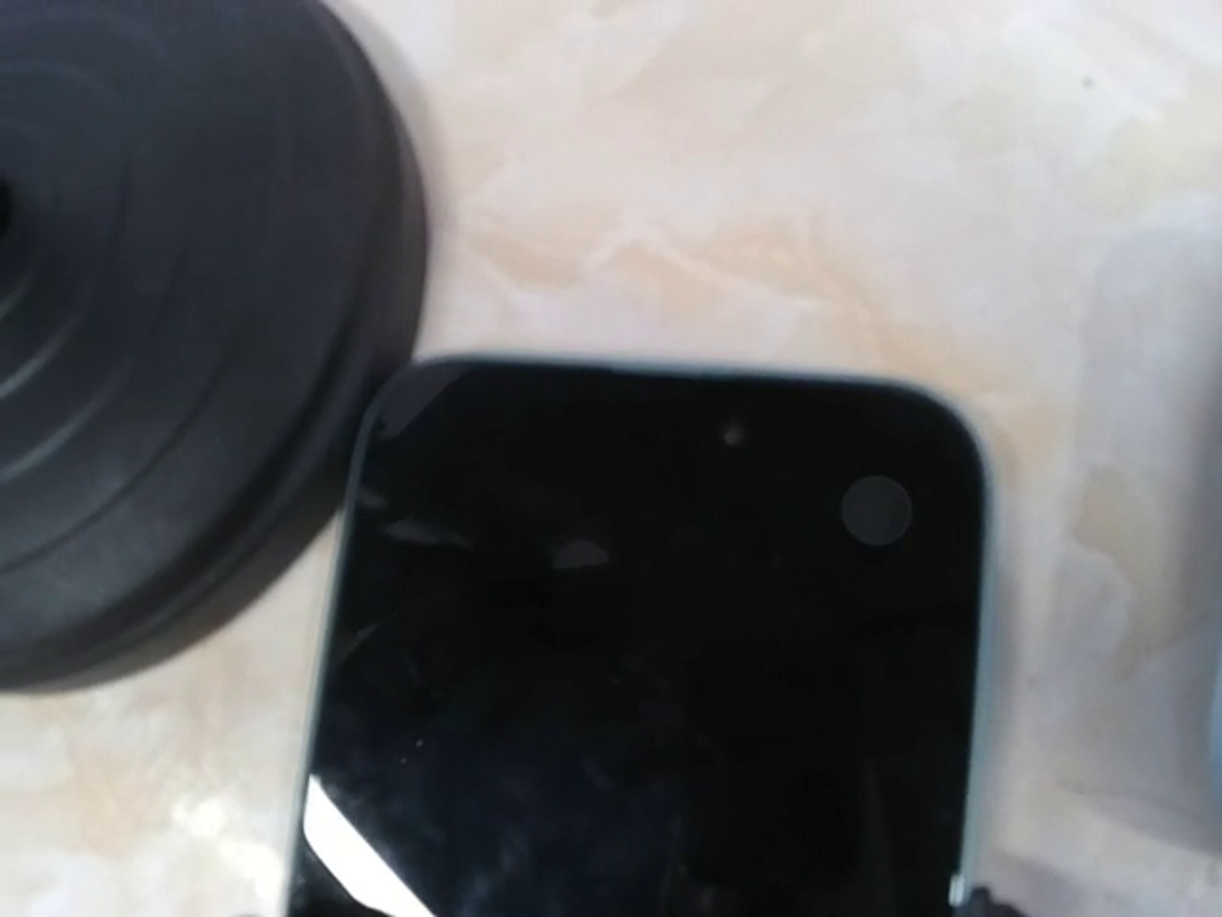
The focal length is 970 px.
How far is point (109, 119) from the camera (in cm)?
11.5
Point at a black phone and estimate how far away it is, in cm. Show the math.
Pixel: (655, 660)
Edge pixels: (329, 634), (983, 664)
Apparent size = √((983 − 329)² + (664 − 634)²) = 655 px
True size ≈ 7.0 cm
Distance = focal length × true size / apparent size = 970 × 7.0 / 655 = 10.4 cm
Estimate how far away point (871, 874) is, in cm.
9.1
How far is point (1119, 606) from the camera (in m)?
0.103
